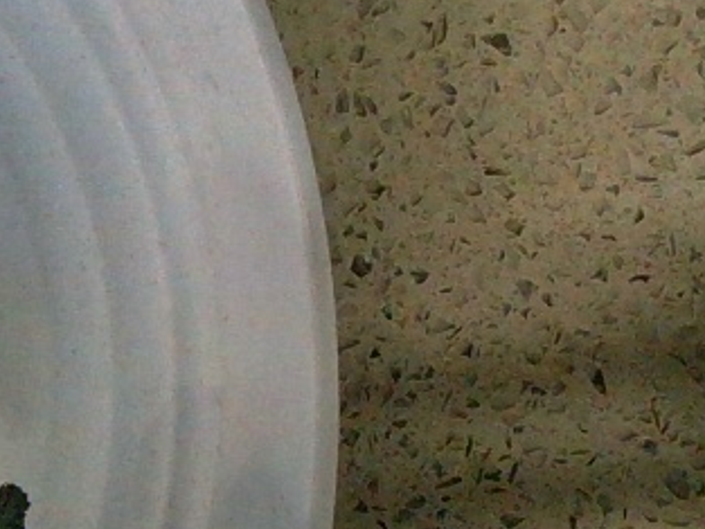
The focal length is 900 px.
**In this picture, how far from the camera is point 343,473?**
It's roughly 0.111 m from the lens.

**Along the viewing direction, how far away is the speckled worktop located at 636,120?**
The depth is 0.116 m.

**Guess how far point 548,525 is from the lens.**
It's 0.110 m away.

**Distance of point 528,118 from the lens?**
0.116 m, roughly.

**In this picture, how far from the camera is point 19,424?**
0.111 m from the camera.

